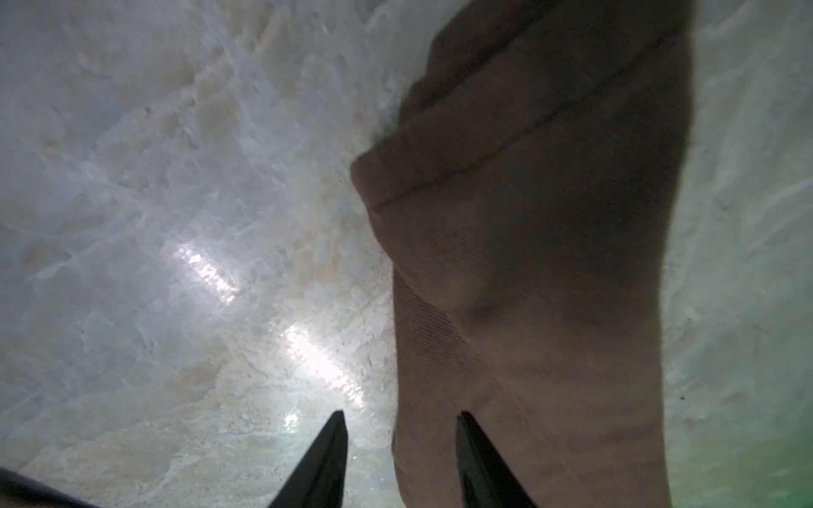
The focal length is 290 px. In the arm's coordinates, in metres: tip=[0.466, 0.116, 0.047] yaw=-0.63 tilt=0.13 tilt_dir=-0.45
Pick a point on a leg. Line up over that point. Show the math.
Leg: at (549, 220)
Where the gripper would land: (387, 348)
Gap right in the picture ≈ 0.061 m
Gap up in the picture ≈ 0.054 m
Picture right, in the arm's axes = (cos(yaw), sin(yaw)) = (cos(-0.63), sin(-0.63)) = (0.808, -0.589)
Picture up, in the arm's axes = (-sin(yaw), cos(yaw)) = (0.589, 0.808)
Move = gap right · picture right + gap up · picture up = 0.061 · (0.808, -0.589) + 0.054 · (0.589, 0.808) = (0.081, 0.008) m
Goal = tip + move = (0.466, 0.116) + (0.081, 0.008) = (0.547, 0.124) m
Distance to move = √(0.081² + 0.008²) = 0.081 m
Lined up before the move (within 0.02 m)? 0.081 ≥ 0.02, so no
